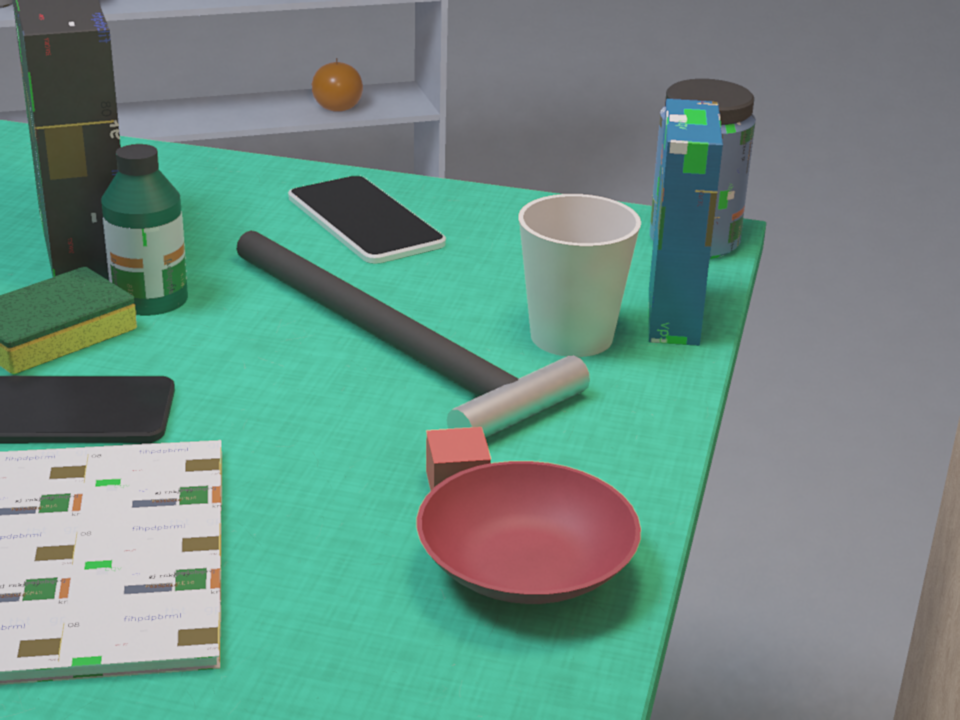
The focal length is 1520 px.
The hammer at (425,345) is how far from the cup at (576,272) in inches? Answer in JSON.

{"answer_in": 4.7}

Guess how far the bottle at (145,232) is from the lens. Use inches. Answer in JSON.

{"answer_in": 44.0}

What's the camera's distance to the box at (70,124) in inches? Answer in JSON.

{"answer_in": 44.1}

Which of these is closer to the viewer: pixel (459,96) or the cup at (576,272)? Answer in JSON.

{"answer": "cup at (576,272)"}

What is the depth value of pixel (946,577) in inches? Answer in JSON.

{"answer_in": 50.9}

